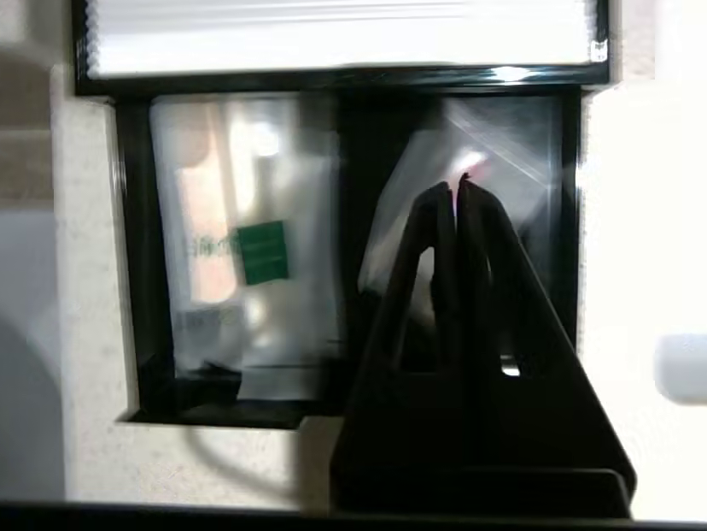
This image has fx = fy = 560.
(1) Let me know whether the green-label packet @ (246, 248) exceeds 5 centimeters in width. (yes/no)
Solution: No
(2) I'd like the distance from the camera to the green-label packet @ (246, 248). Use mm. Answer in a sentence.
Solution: Looking through the camera, the green-label packet @ (246, 248) is about 264 millimeters away.
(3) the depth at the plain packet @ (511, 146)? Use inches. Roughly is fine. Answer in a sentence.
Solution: In camera coordinates, the plain packet @ (511, 146) has a depth of 10 inches.
